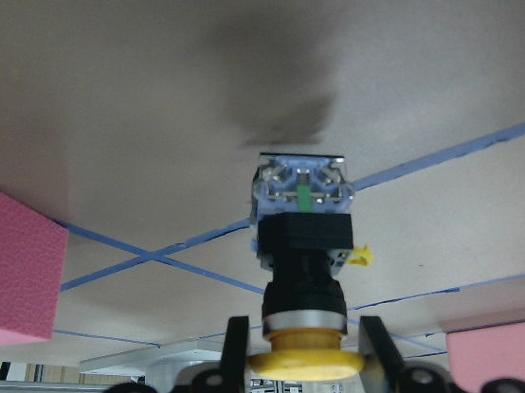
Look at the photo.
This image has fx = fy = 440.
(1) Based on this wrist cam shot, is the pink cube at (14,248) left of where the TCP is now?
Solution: Yes.
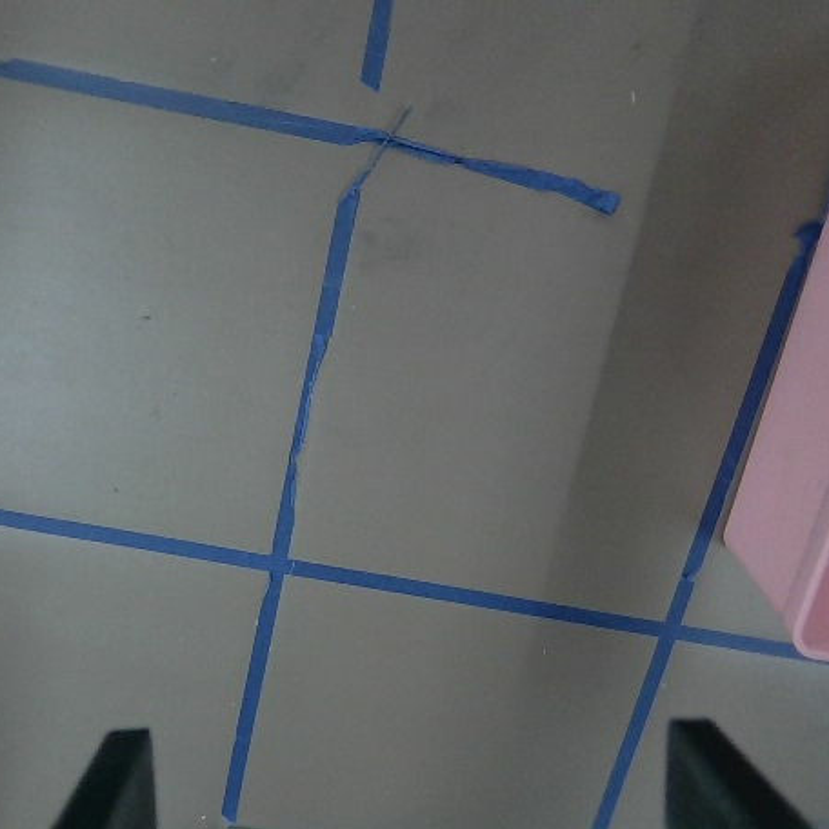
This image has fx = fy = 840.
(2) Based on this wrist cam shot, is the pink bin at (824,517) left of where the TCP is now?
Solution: No.
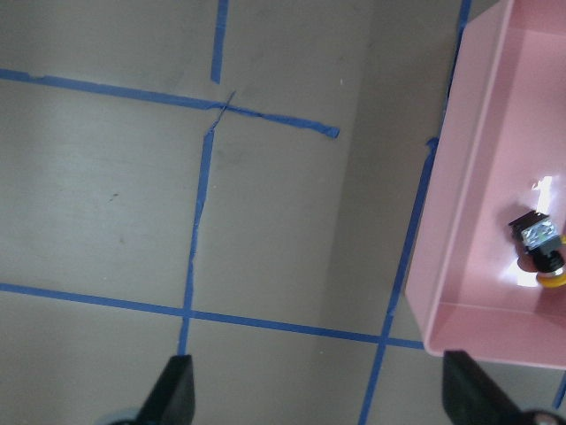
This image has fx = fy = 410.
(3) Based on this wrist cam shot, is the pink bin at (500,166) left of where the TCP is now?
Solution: No.
